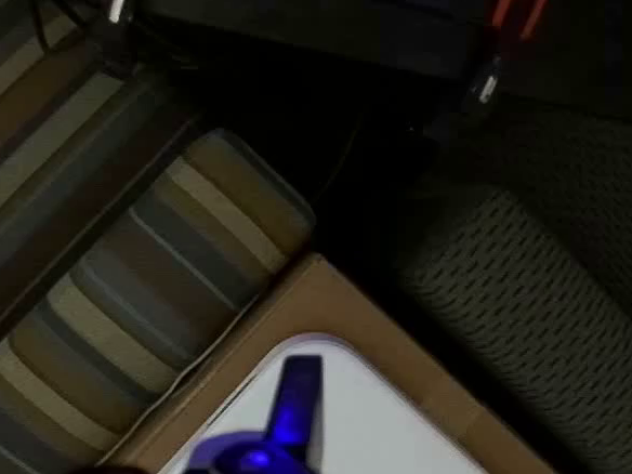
what is distance between pixel (216,231) and pixel (530,172)
In inches, please. Just the number. Answer: 15.9
From where this photo was taken, how far away is pixel (530,172)? In inches, please. Just the number. Answer: 35.4
How far from the camera would you say pixel (598,352) is? In inches, please. Just the number. Answer: 28.2
Checking: how far is pixel (327,468) from my camera right now? In inches, please. Just the number. Answer: 24.8
